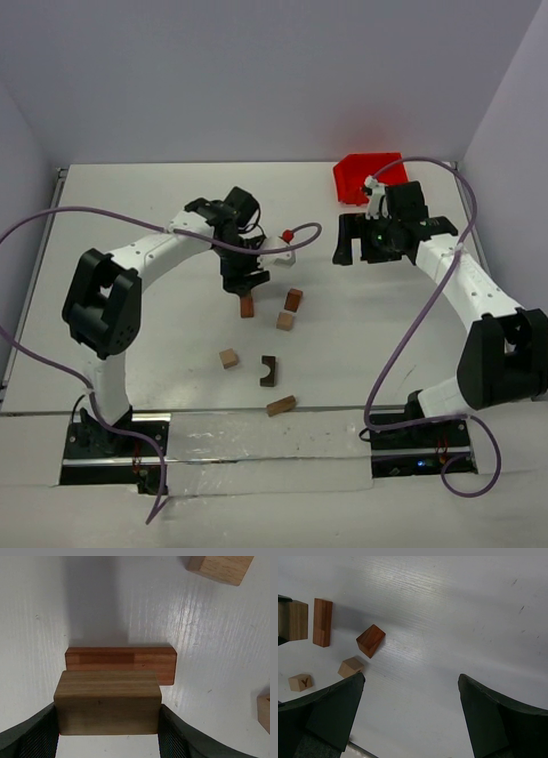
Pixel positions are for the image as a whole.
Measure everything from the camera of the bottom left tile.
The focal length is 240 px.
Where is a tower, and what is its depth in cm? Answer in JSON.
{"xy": [120, 663], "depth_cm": 19.2}
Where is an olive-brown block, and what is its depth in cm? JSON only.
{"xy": [107, 702], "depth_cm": 13.0}
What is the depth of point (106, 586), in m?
0.179
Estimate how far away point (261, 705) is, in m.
0.217
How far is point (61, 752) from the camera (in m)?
0.253
